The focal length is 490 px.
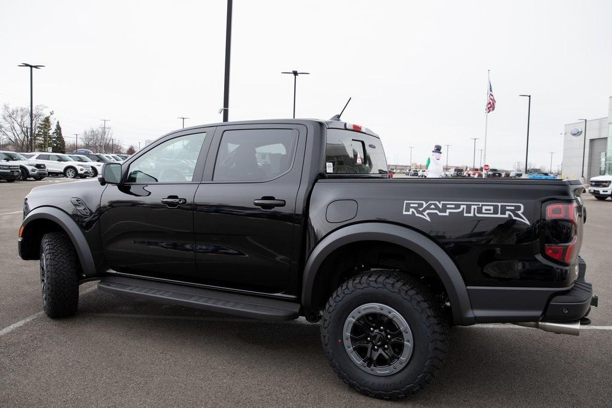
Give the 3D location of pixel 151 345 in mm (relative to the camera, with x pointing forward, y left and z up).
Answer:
(3943, 1255, -1151)

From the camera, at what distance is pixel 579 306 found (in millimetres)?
2779

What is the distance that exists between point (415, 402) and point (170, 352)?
75.3 inches

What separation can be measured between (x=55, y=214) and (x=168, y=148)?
1267 mm

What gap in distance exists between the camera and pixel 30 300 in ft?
16.6

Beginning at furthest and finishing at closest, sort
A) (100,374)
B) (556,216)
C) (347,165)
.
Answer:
(347,165), (100,374), (556,216)

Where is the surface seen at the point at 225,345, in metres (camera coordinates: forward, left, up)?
(4.01, 0.67, -1.17)

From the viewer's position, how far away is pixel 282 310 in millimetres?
3420

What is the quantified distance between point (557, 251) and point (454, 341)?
1715mm

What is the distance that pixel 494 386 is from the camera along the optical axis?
10.9ft

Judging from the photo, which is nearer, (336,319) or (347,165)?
(336,319)

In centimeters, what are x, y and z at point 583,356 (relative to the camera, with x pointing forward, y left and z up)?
(383, -219, -120)

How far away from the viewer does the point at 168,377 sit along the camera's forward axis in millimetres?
3361

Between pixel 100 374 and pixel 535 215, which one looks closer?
pixel 535 215

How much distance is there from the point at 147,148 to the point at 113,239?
86 cm

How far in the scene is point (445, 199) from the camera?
2.96 meters

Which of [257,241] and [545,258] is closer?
[545,258]

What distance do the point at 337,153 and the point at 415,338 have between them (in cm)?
157

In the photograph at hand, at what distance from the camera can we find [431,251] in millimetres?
2939

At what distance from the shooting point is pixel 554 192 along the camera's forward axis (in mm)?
2773

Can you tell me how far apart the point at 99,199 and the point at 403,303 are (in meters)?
2.90

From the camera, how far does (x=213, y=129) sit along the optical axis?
407 centimetres

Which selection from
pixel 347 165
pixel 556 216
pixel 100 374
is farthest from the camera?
pixel 347 165
